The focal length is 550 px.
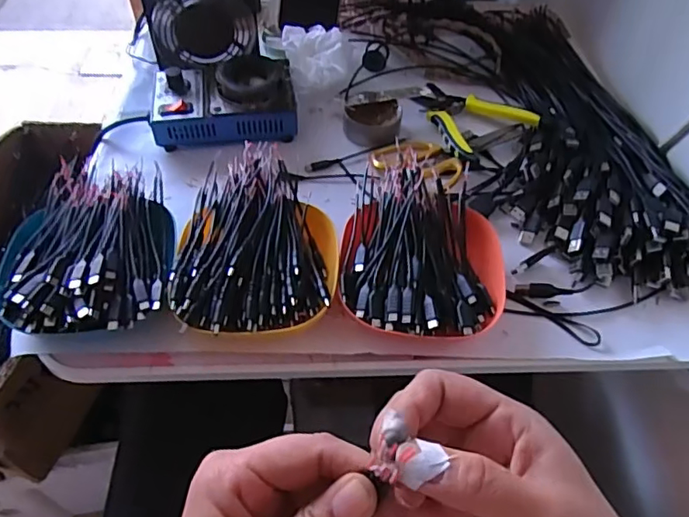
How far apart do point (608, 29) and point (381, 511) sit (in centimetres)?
67.6

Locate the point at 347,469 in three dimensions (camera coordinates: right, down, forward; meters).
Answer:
(0.001, 0.083, 0.216)

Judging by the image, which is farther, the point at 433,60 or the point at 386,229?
the point at 433,60

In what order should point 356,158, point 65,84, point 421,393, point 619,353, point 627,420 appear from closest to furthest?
point 421,393
point 619,353
point 356,158
point 627,420
point 65,84

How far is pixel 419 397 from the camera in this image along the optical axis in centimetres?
23.0

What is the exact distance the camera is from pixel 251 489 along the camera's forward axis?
0.214 m

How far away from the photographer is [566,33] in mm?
730

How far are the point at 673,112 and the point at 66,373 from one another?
2.022 ft

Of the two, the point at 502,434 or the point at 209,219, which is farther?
the point at 209,219

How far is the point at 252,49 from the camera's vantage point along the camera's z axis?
2.145 ft

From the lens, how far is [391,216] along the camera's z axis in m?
0.476

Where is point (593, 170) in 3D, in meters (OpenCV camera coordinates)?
(0.243, -0.086, 0.538)

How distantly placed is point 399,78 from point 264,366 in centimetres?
40.5

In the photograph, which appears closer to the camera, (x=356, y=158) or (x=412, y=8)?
(x=356, y=158)

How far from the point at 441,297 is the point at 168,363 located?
0.222m

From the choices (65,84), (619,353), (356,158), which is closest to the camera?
(619,353)

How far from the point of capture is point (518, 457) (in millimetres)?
227

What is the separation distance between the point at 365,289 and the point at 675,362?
25.7 centimetres

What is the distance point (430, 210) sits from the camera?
19.07 inches

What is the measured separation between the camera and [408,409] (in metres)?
0.224

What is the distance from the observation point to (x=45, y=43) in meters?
1.586

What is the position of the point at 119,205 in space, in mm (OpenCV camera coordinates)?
(-199, -47, 485)

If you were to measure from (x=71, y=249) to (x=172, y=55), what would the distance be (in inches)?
11.56
